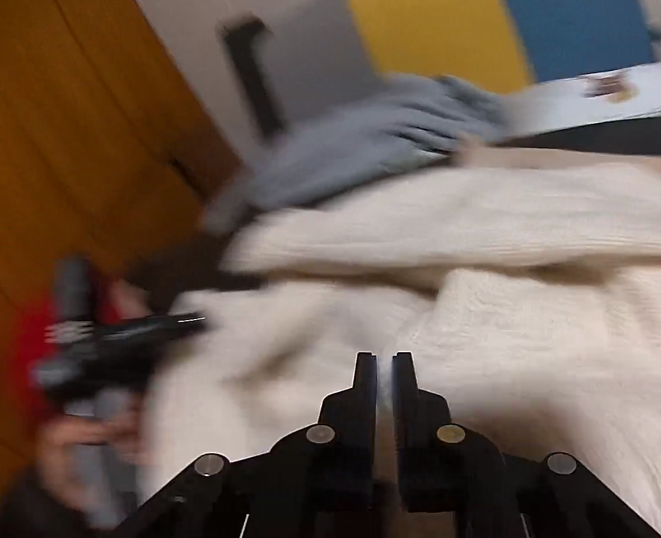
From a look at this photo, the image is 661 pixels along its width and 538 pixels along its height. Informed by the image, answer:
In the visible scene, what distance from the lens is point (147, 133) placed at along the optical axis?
47.16 inches

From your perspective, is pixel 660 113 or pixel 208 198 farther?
pixel 208 198

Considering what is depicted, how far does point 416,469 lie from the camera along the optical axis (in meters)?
0.07

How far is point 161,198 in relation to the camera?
1.24 m

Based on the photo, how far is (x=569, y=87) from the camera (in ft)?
1.68

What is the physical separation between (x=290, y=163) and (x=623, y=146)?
2.411ft

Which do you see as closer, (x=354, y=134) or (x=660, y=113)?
(x=660, y=113)

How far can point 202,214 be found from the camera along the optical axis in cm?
137.0

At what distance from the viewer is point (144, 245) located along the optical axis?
1172 millimetres

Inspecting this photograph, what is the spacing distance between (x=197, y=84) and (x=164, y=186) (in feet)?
1.64

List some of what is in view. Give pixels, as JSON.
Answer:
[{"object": "cream knit sweater", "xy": [556, 325]}, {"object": "orange wooden wall", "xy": [31, 121]}]

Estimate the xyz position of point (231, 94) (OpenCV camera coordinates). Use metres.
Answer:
(-0.438, -0.725, 1.350)

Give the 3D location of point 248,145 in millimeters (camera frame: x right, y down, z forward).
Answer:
(-381, -550, 1524)

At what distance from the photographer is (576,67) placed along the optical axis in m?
0.60

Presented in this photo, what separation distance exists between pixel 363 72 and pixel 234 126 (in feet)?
2.62

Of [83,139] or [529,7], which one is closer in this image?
[529,7]

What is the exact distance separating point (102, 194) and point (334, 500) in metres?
1.31

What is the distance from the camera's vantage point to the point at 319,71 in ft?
3.06
